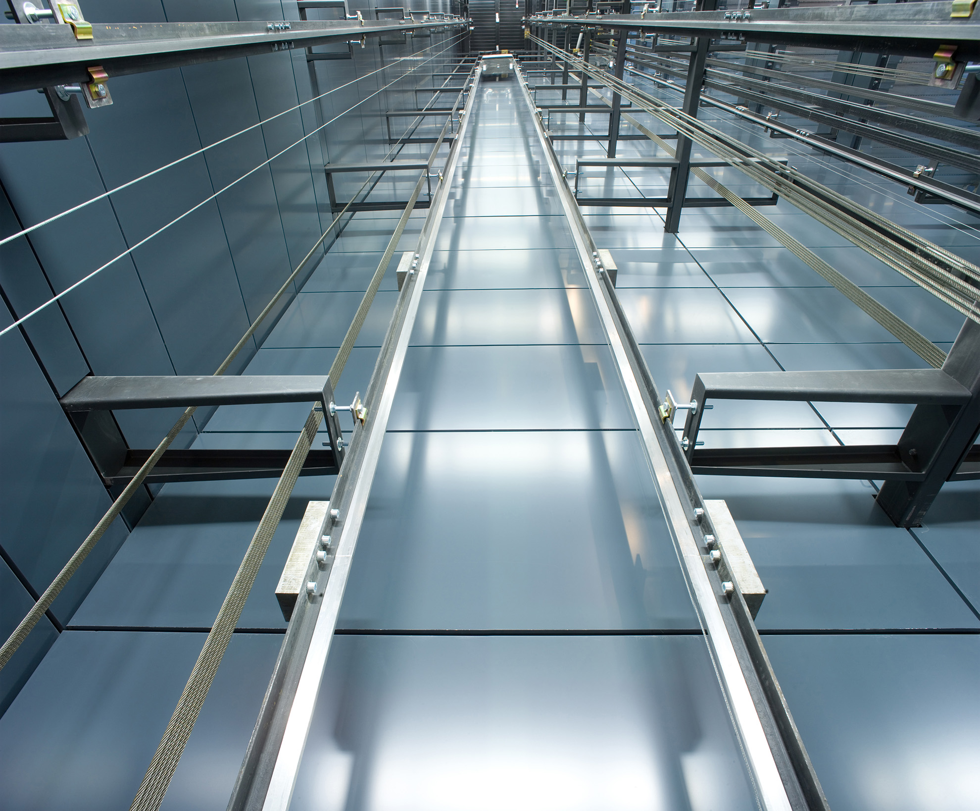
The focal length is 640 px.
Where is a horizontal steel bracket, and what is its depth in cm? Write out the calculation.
Location: (837, 386)
Endpoints: (694, 384), (968, 390)
Apparent span = √((968 - 694)² + (390 - 384)²) = 274 px
Physical span ≈ 56.7 cm
Depth = focal length · physical span / apparent span = 640 · 56.7 / 274 = 132.4 cm
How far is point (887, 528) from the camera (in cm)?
150.2
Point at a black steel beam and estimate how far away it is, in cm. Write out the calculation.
Location: (193, 392)
Endpoints: (61, 398), (328, 386)
Apparent span = √((328 - 61)² + (398 - 386)²) = 267 px
Physical span ≈ 57.3 cm
Depth = focal length · physical span / apparent span = 640 · 57.3 / 267 = 137.3 cm
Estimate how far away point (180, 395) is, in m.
1.34
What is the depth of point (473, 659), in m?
1.27
